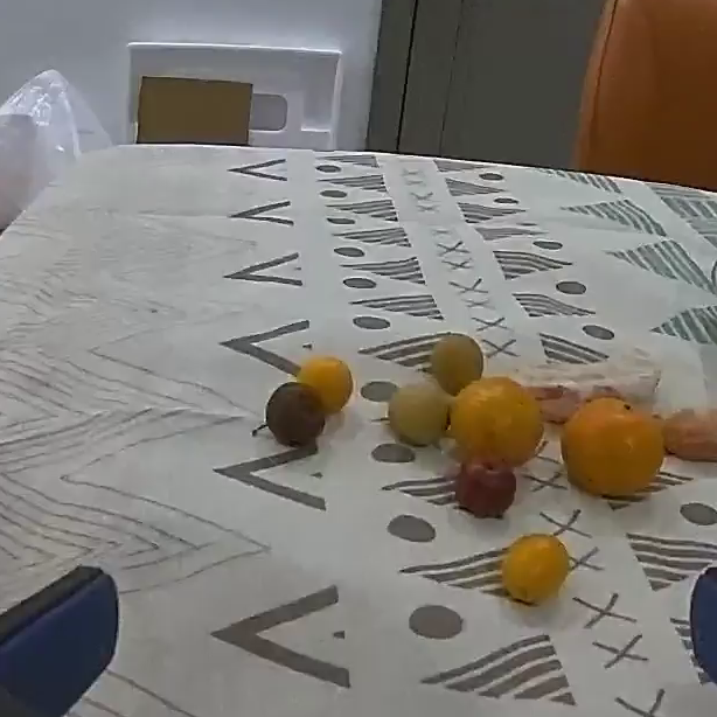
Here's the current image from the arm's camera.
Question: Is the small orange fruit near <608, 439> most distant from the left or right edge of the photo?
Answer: left

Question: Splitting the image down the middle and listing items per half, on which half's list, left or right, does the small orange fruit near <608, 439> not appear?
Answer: left

